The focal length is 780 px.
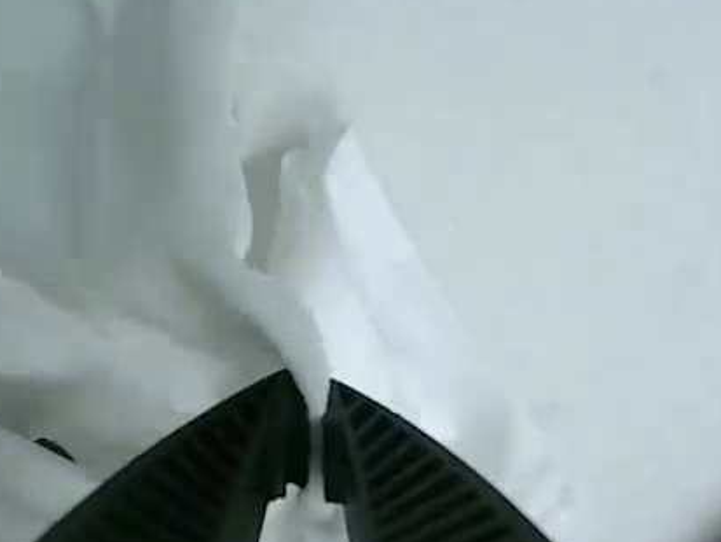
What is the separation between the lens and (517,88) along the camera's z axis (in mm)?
190

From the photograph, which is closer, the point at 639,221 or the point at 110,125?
the point at 110,125

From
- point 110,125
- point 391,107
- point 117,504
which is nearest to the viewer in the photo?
point 117,504

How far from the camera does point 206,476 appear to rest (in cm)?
9.7

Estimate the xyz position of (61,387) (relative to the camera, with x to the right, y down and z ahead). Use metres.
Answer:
(-0.057, 0.022, 0.150)

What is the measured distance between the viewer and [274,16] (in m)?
0.182

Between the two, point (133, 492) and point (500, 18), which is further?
point (500, 18)

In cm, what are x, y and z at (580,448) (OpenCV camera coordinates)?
(5.6, 4.5, 20.2)

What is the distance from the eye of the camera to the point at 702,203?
0.198m

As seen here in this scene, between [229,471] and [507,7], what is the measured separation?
0.135m

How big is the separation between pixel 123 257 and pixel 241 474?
67mm

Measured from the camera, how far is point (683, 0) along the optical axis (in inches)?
7.56

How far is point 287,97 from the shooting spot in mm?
184

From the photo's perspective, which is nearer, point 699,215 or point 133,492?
point 133,492

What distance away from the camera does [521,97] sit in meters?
0.191

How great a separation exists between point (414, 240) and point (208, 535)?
0.379 feet

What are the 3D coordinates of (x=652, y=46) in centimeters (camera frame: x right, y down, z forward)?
(7.0, -5.4, 19.2)

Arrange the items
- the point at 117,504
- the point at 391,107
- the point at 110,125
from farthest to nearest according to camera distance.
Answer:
the point at 391,107, the point at 110,125, the point at 117,504

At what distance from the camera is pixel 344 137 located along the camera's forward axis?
186 millimetres

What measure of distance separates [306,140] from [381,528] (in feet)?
0.374

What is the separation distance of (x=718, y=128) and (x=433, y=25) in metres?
0.075

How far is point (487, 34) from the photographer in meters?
0.188

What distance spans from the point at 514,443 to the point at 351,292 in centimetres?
6.8
